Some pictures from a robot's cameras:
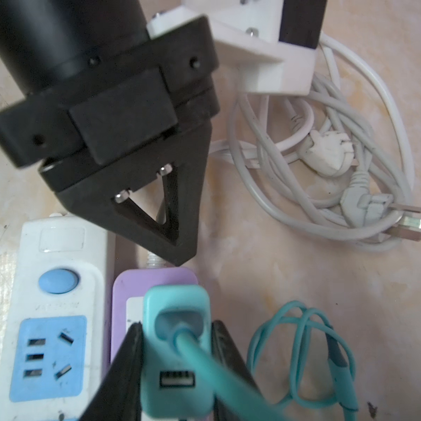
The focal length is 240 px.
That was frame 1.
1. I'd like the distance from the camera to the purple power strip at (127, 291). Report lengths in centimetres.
13.3
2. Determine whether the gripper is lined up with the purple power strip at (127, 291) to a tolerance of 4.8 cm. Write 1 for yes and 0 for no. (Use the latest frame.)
1
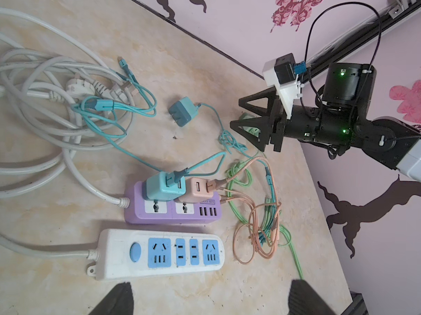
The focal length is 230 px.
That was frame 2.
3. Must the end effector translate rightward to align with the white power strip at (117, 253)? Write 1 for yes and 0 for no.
0
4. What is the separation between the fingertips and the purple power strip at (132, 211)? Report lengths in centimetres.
23.0
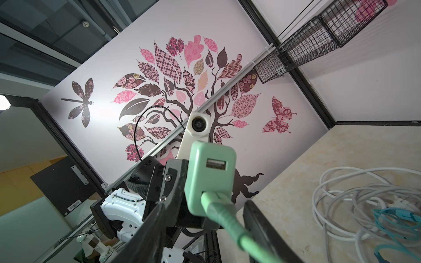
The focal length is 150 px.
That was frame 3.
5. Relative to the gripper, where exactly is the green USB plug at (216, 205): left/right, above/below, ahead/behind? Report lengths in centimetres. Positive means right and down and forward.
(0.6, -2.6, -1.7)
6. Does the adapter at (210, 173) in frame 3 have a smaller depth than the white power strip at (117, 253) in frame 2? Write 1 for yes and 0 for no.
1
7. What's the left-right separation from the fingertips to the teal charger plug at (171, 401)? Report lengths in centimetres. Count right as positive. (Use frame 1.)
-0.1
